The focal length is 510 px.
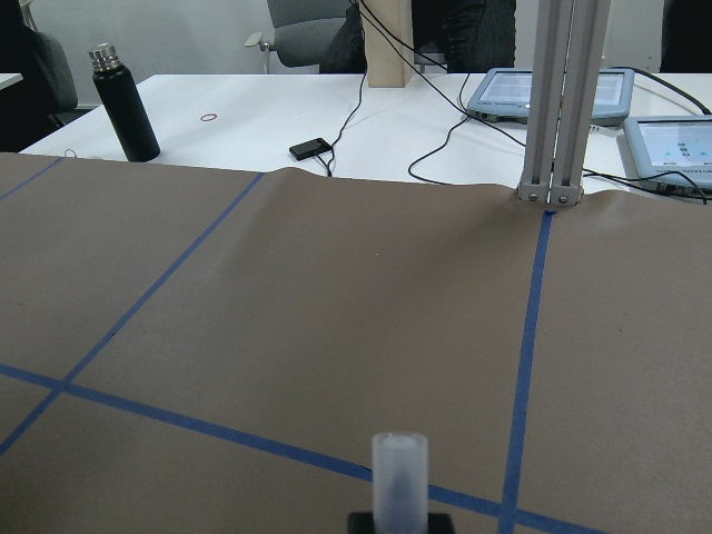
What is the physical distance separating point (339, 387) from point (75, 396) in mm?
244

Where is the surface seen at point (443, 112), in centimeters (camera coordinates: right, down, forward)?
(18.6, -32.5, 109.5)

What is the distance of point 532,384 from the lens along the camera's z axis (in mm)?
414

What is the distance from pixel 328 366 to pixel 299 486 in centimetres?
11.1

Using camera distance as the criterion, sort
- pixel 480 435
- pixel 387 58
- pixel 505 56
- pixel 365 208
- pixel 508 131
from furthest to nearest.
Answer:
1. pixel 505 56
2. pixel 387 58
3. pixel 508 131
4. pixel 365 208
5. pixel 480 435

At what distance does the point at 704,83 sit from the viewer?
104.1cm

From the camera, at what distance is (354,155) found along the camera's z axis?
99.8 cm

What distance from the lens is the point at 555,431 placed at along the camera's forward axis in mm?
380

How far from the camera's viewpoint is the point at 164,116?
1.286 meters

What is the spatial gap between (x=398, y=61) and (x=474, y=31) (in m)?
0.262

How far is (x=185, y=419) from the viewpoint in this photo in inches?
16.96

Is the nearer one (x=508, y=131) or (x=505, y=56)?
(x=508, y=131)

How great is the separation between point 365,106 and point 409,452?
43.66 inches

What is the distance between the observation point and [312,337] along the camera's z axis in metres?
0.486

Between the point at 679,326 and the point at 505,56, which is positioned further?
the point at 505,56

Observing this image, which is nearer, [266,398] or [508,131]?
[266,398]

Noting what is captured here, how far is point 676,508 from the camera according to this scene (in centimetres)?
32.7

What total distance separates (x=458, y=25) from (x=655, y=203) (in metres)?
0.940

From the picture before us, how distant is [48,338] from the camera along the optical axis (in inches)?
20.98

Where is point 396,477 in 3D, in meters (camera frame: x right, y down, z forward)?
(0.012, 0.062, 0.149)

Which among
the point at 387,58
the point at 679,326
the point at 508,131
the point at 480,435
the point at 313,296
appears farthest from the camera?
the point at 387,58

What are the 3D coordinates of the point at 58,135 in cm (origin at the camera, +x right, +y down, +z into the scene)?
(-74.6, -32.6, 128.2)

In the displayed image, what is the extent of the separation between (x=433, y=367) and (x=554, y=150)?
28.8 cm
